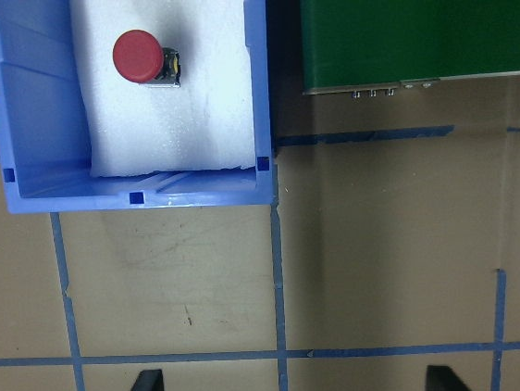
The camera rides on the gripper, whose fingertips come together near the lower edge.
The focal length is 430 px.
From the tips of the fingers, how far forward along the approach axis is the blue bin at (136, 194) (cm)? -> 16.4 centimetres.
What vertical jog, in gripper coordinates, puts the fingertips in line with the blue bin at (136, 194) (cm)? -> Up 6.1 centimetres.
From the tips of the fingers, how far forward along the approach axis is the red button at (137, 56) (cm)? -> 18.3 centimetres.
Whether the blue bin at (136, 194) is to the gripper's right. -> No.
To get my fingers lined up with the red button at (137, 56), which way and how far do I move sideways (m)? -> Left 0.105 metres.
